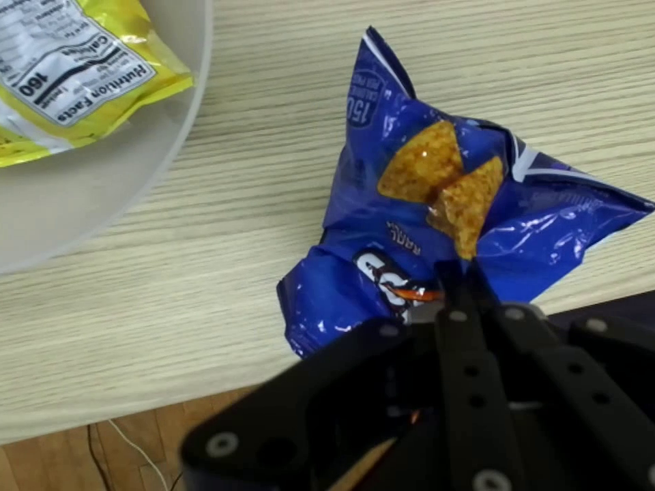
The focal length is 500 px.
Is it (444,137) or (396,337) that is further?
(444,137)

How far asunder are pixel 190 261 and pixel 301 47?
0.136 meters

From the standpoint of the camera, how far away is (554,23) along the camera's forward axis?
0.288 metres

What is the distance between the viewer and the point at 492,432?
78 mm

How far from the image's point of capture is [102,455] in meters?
1.196

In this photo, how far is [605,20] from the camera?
0.958 ft

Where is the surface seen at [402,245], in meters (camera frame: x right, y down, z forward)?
(0.024, 0.000, 0.160)

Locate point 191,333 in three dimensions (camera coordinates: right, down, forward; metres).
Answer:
(-0.081, 0.053, 0.307)

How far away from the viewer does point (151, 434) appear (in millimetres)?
1199

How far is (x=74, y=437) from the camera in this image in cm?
117.5

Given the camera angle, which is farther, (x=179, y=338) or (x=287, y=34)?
(x=179, y=338)

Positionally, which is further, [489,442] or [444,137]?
[444,137]

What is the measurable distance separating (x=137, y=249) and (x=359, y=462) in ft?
0.711

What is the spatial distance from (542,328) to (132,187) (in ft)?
0.534

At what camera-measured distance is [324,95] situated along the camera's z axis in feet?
0.922

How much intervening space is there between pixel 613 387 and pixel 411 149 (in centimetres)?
9.1

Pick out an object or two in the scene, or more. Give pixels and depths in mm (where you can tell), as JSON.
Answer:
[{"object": "yellow bag", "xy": [131, 40]}, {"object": "bowl", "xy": [83, 198], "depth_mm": 234}]

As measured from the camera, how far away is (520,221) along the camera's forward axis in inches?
5.89
